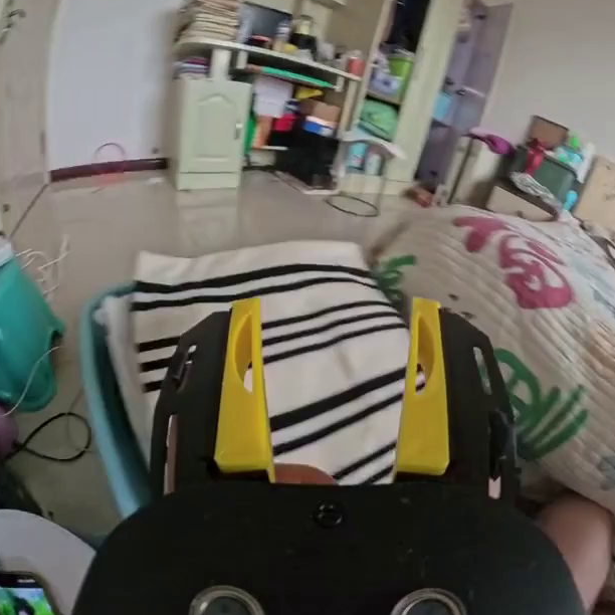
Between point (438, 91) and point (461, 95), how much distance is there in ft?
1.329

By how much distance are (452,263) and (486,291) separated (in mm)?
64

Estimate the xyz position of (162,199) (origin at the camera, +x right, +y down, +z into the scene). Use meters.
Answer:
(-0.884, -0.628, 1.513)

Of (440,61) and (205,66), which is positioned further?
(440,61)

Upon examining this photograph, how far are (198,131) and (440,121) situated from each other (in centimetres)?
224.5

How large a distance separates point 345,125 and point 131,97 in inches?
61.97

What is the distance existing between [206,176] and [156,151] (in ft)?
1.975

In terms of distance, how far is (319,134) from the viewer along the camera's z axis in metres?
1.822

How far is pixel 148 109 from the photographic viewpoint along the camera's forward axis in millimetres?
1530

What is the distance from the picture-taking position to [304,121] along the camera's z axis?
5.891ft

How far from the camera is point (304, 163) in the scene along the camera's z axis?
6.650 feet

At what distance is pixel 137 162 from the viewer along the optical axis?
1.754 metres

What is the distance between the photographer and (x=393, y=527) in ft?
0.143

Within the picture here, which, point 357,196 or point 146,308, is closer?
point 146,308

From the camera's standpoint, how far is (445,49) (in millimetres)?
1603

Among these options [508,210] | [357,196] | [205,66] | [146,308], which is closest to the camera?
[146,308]

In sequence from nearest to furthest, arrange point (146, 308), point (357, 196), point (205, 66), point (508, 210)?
point (146, 308) → point (205, 66) → point (508, 210) → point (357, 196)

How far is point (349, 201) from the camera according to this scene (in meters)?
2.048

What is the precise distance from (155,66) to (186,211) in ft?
3.788

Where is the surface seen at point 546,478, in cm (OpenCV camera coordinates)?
(32.1, 24.7, 26.0)

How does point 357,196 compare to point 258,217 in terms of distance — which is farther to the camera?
point 357,196

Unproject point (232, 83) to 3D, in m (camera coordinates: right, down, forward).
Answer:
(-0.462, -1.250, 1.280)

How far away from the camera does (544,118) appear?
4.982ft
